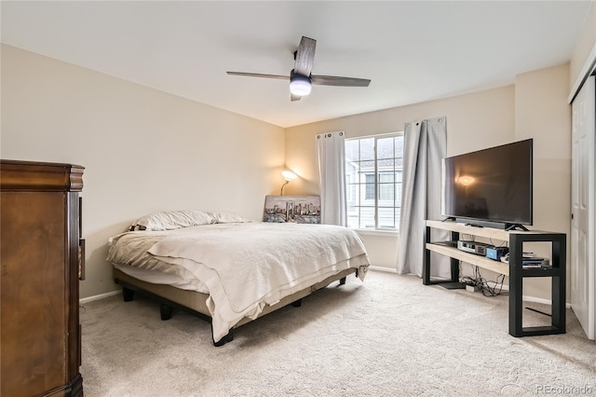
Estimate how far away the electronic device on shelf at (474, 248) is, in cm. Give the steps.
Edges: (456, 243), (486, 250)
True size ≈ 30.6 cm
Apparent size = sqrt((486 - 456)^2 + (250 - 243)^2) = 31 px
Focal length ≈ 290 px
Distance from the camera = focal length * true size / apparent size = 290 * 30.6 / 31 = 286.3 cm
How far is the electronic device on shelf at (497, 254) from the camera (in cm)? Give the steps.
Edges: (485, 251), (508, 251)
True size ≈ 20.3 cm
Apparent size = 508 - 485 = 23 px
Distance from the camera = focal length * true size / apparent size = 290 * 20.3 / 23 = 256.0 cm
